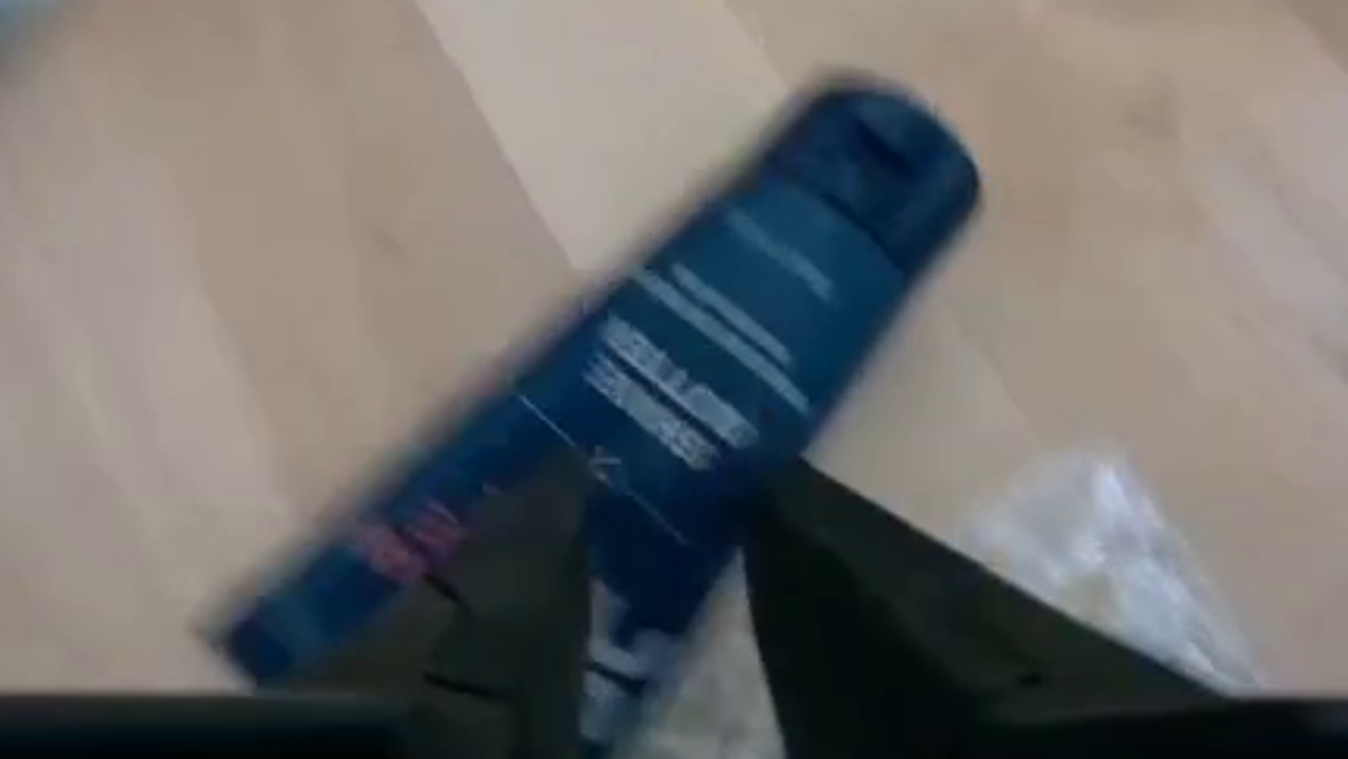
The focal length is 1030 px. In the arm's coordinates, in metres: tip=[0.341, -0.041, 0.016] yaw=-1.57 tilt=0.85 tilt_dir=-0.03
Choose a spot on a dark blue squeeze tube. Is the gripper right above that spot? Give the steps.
Dark blue squeeze tube: pixel (637, 406)
Going straight down, the gripper lands at: (667, 492)
Error right in the image ≈ -0.004 m
Error up in the image ≈ 0.008 m
Image right, in the arm's axes = (cos(yaw), sin(yaw)) = (cos(-1.57), sin(-1.57)) = (0.001, -1.000)
Image up, in the arm's axes = (-sin(yaw), cos(yaw)) = (1.000, 0.001)
Move = error right × image right + error up × image up = -0.004 × (0.001, -1.000) + 0.008 × (1.000, 0.001) = (0.008, 0.004) m
New position = tip + move = (0.341, -0.041) + (0.008, 0.004) = (0.349, -0.037) m
Distance to move = √(0.008² + 0.004²) = 0.009 m
Lined up (within 0.02 m)? 0.009 < 0.02, so yes
